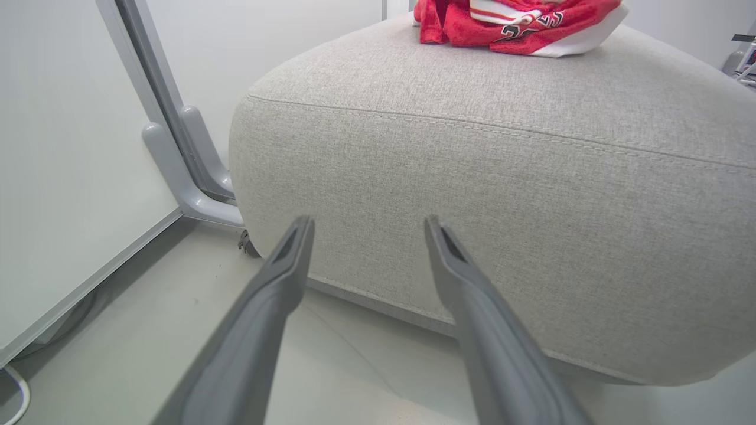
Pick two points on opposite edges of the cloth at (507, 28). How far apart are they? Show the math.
Actual span ~ 17.5 cm
Edge pixels: (420, 28), (614, 28)
Apparent span = 614 - 420 = 194 px
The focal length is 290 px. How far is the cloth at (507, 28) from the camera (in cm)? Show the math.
Distance = focal length * actual span / apparent span = 290 * 17.5 / 194 = 26.2 cm
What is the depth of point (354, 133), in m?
0.25
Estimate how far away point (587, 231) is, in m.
0.20
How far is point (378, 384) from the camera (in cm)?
38.0
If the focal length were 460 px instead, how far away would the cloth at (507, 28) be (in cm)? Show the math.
Distance = focal length * actual span / apparent span = 460 * 17.5 / 194 = 41.5 cm
